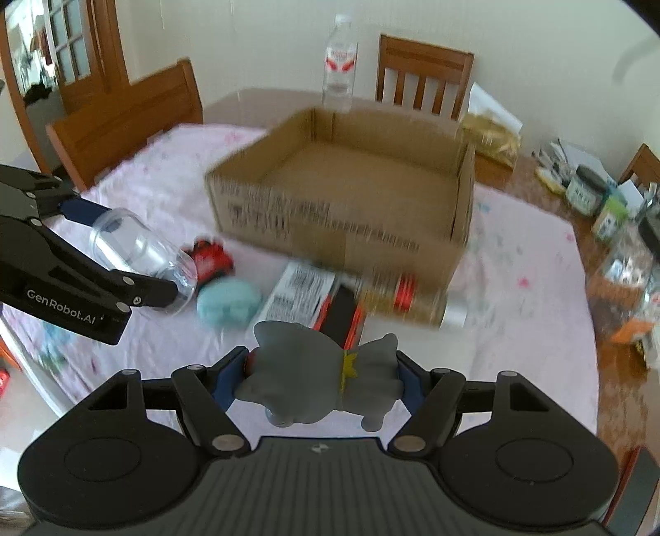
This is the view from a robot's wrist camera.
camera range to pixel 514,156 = 45 cm
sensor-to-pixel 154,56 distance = 128 cm
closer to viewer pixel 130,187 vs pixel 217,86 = pixel 130,187
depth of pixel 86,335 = 10 cm
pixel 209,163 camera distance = 43 cm
